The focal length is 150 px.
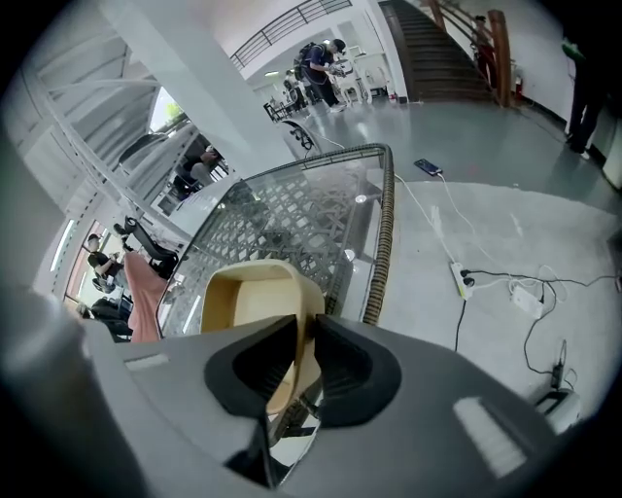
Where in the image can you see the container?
(248,297)

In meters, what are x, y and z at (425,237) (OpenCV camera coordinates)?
(0.499, -0.028, 0.538)

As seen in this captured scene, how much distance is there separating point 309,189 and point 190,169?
1915 mm

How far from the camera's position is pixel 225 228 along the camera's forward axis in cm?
41.5

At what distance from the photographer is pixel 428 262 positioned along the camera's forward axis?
498 millimetres

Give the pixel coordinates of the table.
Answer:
(386, 229)

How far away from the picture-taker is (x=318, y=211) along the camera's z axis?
262mm

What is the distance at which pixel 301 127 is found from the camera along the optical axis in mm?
788

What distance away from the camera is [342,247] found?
20.5cm

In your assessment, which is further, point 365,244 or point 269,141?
point 269,141

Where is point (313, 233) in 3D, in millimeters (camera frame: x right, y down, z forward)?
(6, -17, 241)

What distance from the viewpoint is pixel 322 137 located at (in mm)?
1413

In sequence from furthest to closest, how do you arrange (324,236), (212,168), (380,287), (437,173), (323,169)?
(212,168) → (437,173) → (323,169) → (324,236) → (380,287)

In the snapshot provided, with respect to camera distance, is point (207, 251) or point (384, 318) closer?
point (207, 251)

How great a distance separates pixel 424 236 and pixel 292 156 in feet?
2.690

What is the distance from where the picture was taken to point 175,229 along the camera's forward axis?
1.939 feet

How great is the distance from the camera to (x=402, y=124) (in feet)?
3.088

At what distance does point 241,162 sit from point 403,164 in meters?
0.879

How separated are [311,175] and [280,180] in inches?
4.45
